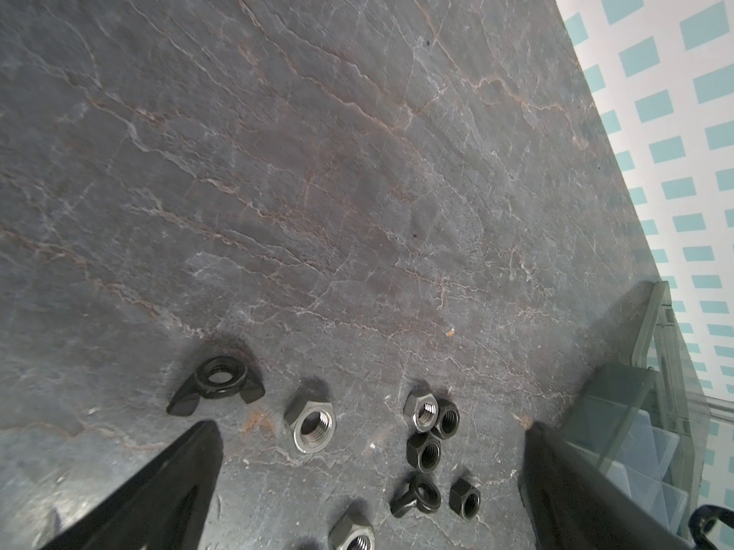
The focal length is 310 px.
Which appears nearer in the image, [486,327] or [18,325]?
[18,325]

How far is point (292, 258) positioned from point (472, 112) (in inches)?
7.26

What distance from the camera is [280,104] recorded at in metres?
0.16

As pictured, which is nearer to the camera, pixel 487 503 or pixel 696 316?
pixel 487 503

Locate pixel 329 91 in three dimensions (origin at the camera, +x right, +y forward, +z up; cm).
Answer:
(-2.2, 17.6, 10.0)

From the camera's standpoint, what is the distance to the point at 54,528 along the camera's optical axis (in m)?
0.12

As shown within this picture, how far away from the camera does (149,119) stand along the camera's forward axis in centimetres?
13.1

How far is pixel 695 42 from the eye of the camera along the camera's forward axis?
0.31 m

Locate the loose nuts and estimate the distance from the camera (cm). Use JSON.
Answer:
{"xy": [308, 426], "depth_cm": 16.7}

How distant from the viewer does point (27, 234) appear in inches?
4.40

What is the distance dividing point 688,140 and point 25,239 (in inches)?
23.18

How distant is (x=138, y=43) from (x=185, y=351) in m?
0.13

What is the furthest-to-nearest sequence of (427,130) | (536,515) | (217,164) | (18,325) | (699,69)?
1. (699,69)
2. (427,130)
3. (217,164)
4. (18,325)
5. (536,515)

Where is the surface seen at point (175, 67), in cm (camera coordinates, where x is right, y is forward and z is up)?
(-8.6, 13.6, 8.7)

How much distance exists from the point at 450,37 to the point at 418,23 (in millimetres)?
32

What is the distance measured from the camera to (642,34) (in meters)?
0.32

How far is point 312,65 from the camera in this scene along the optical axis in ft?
0.56

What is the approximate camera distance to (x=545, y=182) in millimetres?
299
